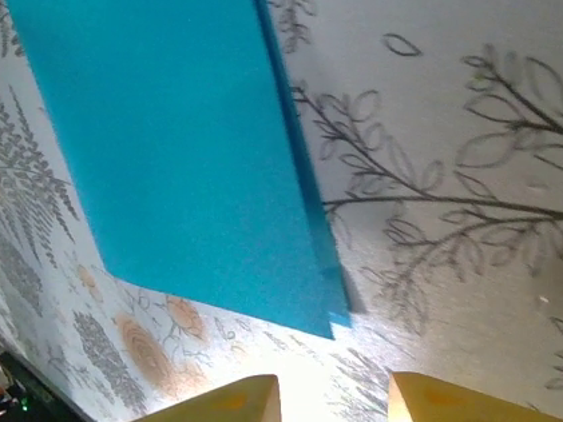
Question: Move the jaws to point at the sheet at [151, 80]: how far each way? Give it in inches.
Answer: left 1.5 inches, then up 1.9 inches

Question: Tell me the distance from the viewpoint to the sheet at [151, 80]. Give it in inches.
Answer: 4.5 inches

